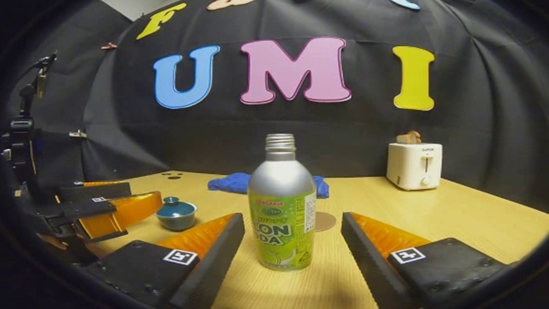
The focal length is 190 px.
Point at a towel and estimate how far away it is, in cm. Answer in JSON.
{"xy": [232, 184], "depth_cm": 53.9}
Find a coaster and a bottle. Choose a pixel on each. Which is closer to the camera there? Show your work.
Coaster: pixel (324, 219), depth ≈ 35.4 cm
Bottle: pixel (281, 185), depth ≈ 15.8 cm
Comparison: 15.8 < 35.4
Closer to the camera: bottle
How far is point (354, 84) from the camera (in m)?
0.589
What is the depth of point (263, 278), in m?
0.179
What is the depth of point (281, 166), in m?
0.167
